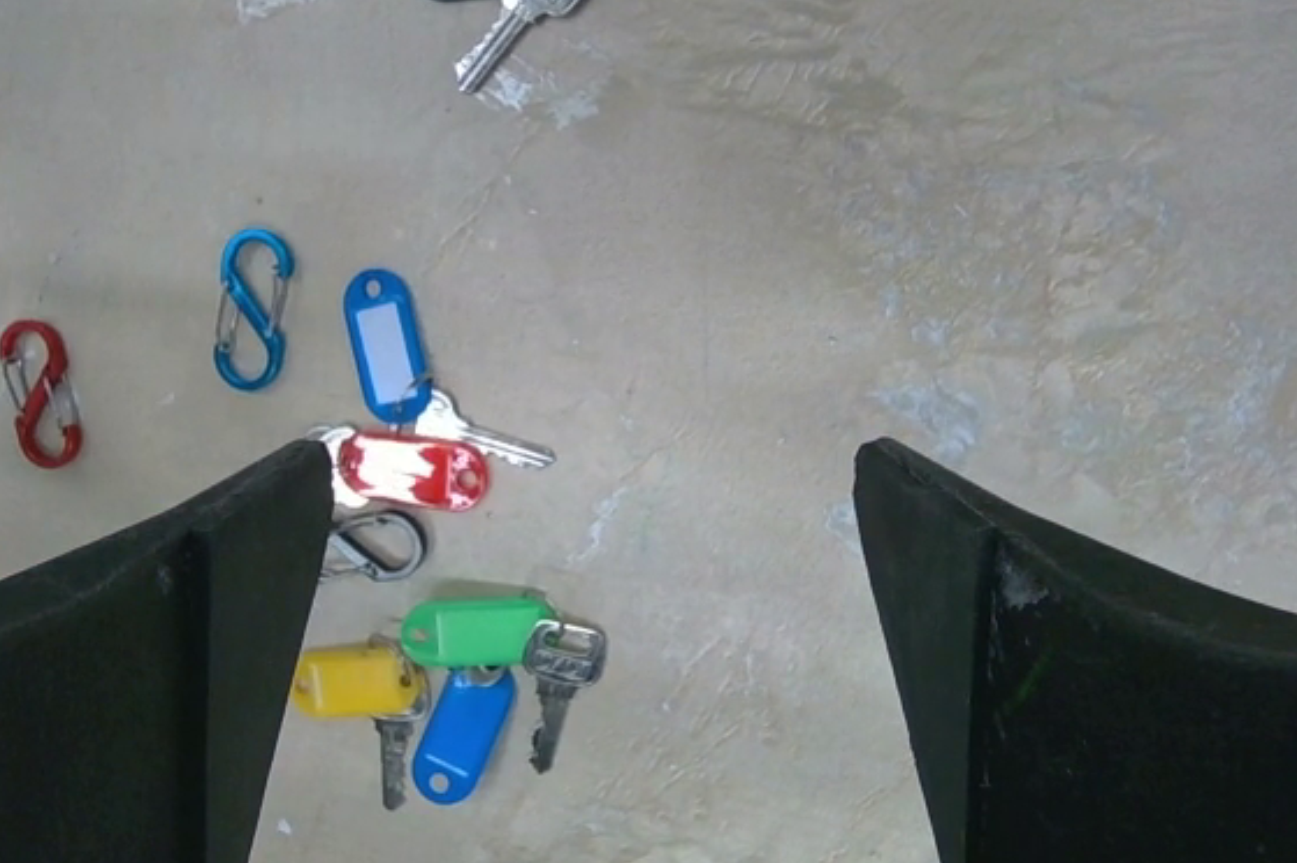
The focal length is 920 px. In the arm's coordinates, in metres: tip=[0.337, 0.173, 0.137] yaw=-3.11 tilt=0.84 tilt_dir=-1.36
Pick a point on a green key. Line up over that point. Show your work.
Green key: at (451, 629)
Where the gripper would land: (678, 388)
Gap right in the image ≈ -0.069 m
Gap up in the image ≈ -0.076 m
Image right, in the arm's axes = (cos(yaw), sin(yaw)) = (cos(-3.11), sin(-3.11)) = (-1.000, -0.032)
Image up, in the arm's axes = (-sin(yaw), cos(yaw)) = (0.032, -1.000)
Move = gap right × image right + gap up × image up = -0.069 × (-1.000, -0.032) + (-0.076) × (0.032, -1.000) = (0.067, 0.078) m
Target = tip + move = (0.337, 0.173) + (0.067, 0.078) = (0.404, 0.251) m
Distance to move = √(0.067² + 0.078²) = 0.103 m
Lined up to begin with (within 0.02 m)? 0.103 ≥ 0.02, so no
